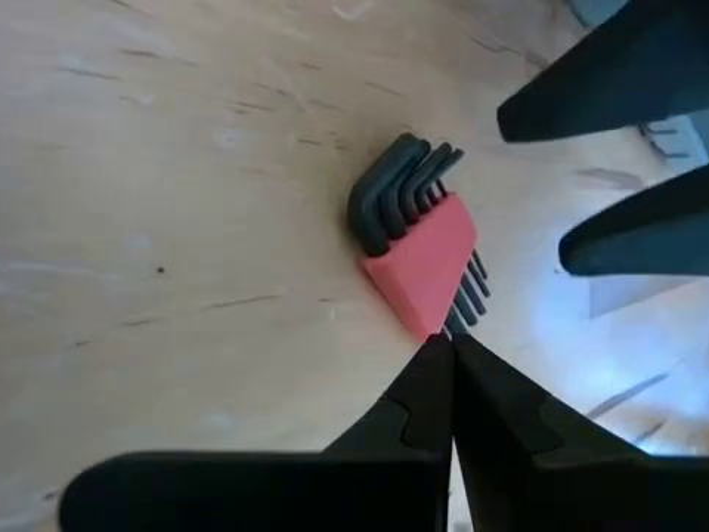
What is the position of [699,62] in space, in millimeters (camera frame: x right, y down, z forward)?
(90, -53, 117)

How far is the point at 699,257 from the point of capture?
89 mm

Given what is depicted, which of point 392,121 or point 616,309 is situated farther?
point 616,309

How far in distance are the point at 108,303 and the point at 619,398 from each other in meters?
0.20

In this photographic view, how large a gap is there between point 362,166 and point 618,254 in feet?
0.18

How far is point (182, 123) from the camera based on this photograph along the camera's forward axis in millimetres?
74

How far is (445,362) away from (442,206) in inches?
1.57

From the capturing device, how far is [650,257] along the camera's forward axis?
0.09 meters

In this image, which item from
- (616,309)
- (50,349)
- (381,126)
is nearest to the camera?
(50,349)

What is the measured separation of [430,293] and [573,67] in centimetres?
6.8

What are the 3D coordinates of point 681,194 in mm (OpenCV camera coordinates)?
(65, -14, 89)

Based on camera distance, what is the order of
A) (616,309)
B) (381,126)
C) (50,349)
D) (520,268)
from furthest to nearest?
1. (616,309)
2. (520,268)
3. (381,126)
4. (50,349)

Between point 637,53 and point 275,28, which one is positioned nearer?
point 275,28

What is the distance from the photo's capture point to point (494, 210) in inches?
5.03

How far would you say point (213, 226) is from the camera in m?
0.08

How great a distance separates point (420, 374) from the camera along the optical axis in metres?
0.08

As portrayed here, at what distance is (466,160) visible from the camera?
4.69 inches

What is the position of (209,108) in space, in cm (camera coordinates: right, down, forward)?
(-2.3, -2.5, 7.7)

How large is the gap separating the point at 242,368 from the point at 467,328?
0.06m

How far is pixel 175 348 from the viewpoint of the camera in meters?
0.07

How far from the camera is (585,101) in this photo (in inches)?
4.61

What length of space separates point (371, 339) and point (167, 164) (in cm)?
5.1
